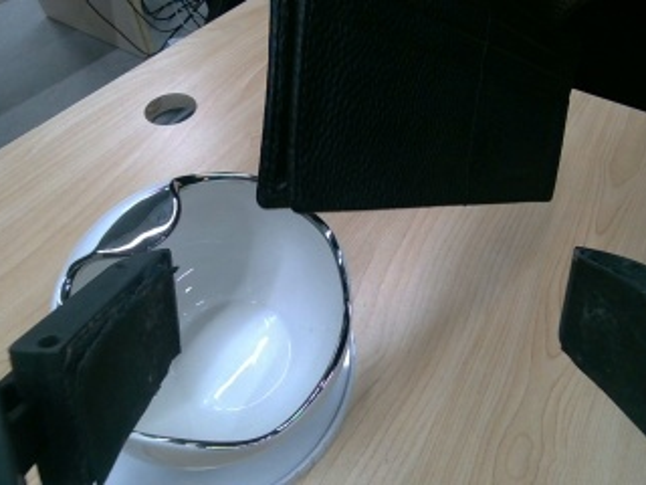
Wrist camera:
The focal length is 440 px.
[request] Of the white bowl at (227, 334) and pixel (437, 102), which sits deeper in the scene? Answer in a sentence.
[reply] Seen from the camera, of the white bowl at (227, 334) and pixel (437, 102) the further one is the white bowl at (227, 334).
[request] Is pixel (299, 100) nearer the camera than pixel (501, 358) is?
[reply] Yes.
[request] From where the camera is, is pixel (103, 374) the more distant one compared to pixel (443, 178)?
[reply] No.
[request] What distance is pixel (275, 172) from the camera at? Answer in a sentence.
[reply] Pixel (275, 172) appears at a camera distance of 13 cm.
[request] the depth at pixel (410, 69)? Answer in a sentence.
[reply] Pixel (410, 69) lies at roughly 15 cm from the camera.
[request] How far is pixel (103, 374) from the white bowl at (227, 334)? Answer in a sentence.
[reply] distance from pixel (103, 374) to the white bowl at (227, 334) is roughly 20 cm
